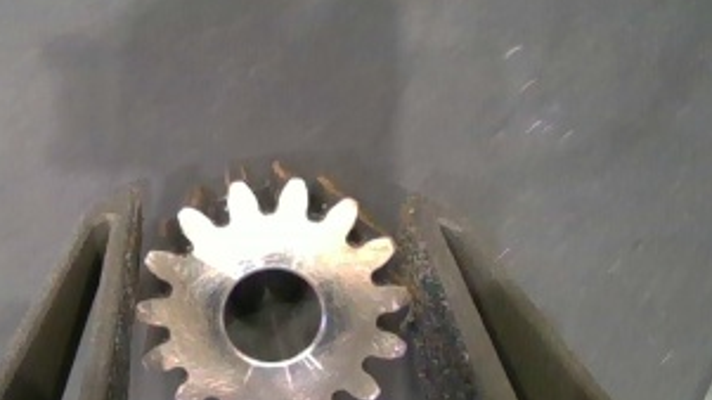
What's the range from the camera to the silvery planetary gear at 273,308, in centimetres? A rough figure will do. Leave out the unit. 14
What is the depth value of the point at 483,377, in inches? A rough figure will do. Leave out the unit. 4
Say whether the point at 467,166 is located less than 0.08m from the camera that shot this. Nope.
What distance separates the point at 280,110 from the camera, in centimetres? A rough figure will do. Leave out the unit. 14
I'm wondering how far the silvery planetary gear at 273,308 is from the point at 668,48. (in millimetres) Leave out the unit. 84
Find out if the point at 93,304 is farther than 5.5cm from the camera Yep.
